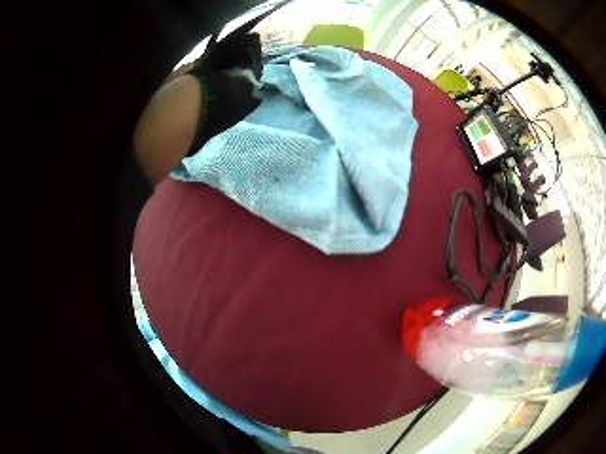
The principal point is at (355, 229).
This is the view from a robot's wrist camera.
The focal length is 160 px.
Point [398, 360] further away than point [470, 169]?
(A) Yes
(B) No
(B)
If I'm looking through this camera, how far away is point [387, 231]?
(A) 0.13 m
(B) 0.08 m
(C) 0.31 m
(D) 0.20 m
(A)
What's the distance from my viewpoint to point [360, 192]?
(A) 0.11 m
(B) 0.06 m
(A)
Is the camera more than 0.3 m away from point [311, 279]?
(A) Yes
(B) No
(B)
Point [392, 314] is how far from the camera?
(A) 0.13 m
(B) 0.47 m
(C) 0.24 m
(A)
